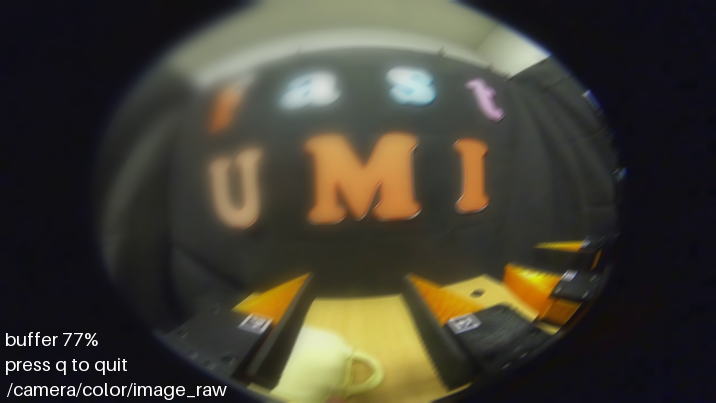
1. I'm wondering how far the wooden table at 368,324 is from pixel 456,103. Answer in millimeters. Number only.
1018
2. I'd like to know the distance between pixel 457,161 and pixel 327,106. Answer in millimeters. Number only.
517
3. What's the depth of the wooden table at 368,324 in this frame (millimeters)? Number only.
516
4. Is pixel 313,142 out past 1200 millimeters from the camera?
No.
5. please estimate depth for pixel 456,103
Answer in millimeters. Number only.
523
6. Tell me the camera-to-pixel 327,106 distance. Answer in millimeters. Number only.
536
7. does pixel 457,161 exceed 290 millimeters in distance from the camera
Yes.
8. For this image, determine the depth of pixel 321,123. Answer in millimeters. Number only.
540
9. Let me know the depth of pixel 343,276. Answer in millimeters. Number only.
597
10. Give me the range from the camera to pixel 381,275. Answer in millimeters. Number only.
603
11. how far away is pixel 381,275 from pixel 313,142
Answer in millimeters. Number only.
578
